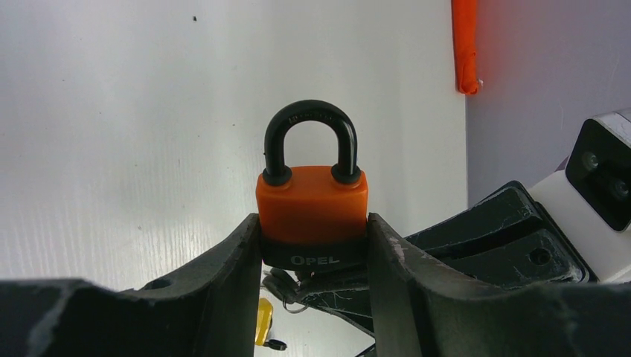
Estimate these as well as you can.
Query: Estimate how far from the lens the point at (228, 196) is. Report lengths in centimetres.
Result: Approximately 35.3 centimetres.
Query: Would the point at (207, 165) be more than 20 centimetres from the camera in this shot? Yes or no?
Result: Yes.
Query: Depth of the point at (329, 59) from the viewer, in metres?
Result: Approximately 0.443 metres.
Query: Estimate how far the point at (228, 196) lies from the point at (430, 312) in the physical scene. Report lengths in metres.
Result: Approximately 0.318 metres.
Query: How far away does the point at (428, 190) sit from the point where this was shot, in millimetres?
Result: Approximately 630 millimetres.
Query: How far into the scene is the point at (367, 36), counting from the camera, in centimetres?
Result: Approximately 49.4 centimetres.
